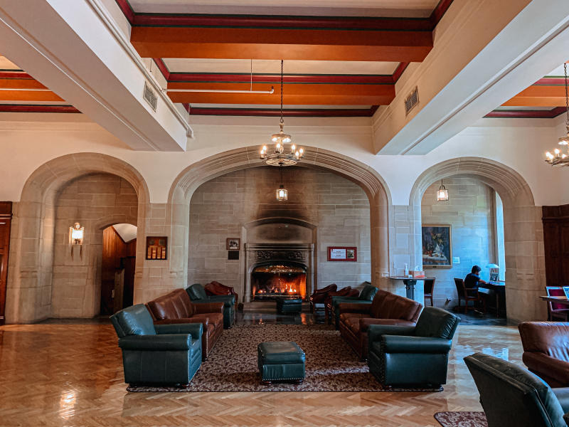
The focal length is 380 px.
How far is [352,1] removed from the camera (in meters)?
4.35

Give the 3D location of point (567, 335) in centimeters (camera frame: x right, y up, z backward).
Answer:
(281, -121, -379)

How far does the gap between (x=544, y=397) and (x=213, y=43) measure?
4578 millimetres

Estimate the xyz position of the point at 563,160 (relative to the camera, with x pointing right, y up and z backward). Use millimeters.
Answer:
(4330, 822, -5941)

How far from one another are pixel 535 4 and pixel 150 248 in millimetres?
7383

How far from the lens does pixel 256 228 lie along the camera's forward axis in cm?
1073

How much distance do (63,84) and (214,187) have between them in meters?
6.01

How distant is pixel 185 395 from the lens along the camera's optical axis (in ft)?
13.3

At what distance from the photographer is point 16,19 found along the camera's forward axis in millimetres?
3402

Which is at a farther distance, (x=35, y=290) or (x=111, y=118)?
(x=35, y=290)

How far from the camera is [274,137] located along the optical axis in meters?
5.42

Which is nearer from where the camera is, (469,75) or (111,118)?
(469,75)

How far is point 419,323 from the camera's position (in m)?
4.75

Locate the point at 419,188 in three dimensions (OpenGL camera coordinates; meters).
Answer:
(3.01, 0.56, -8.52)

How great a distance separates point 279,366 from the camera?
4.31 metres

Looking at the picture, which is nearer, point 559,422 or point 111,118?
point 559,422

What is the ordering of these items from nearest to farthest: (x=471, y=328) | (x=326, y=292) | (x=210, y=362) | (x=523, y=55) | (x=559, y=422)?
(x=559, y=422), (x=523, y=55), (x=210, y=362), (x=471, y=328), (x=326, y=292)

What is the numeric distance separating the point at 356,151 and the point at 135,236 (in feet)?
22.4

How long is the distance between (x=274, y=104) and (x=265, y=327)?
14.9 feet

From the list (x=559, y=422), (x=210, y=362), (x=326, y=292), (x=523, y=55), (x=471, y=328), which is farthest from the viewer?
(x=326, y=292)

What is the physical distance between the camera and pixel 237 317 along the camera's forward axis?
9.04 meters

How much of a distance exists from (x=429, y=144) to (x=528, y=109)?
246 centimetres

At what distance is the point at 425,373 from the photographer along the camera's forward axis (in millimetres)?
4211
